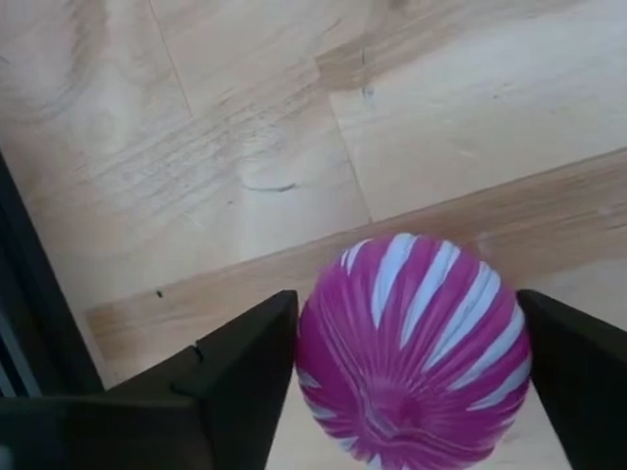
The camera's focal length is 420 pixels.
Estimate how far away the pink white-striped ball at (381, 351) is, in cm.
8.7
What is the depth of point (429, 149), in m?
0.109
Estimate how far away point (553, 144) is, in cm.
10.0
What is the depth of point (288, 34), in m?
0.111
